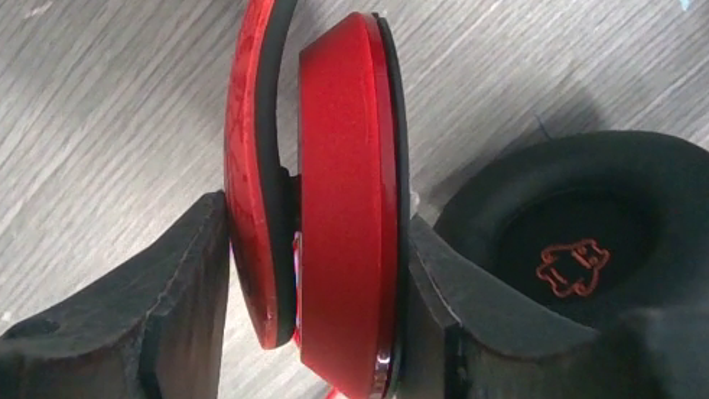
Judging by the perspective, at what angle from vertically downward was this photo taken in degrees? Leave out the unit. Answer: 32
